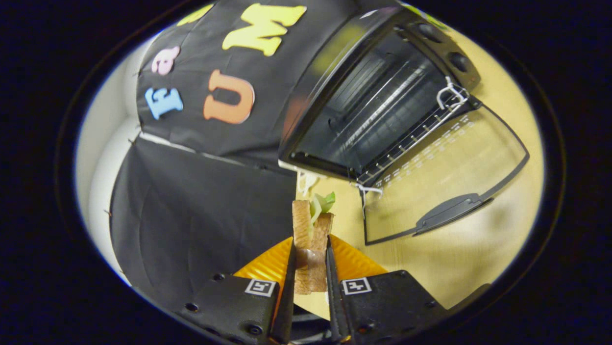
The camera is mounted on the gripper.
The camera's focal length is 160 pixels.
The point at (310, 121) lies at roughly 19.1 centimetres from the camera.
Between the black toaster oven seen at (336, 80) and the point at (321, 100), the lens is nearest to the black toaster oven seen at (336, 80).
Ranking the point at (445, 178) and the point at (175, 206) by depth, the farther comes out as the point at (175, 206).
